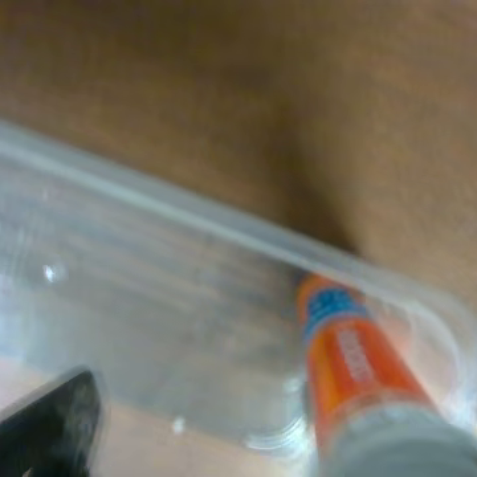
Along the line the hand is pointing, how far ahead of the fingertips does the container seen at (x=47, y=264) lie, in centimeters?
11.7 centimeters

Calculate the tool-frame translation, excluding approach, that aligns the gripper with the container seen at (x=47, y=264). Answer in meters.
left by 0.116 meters, then down by 0.030 meters

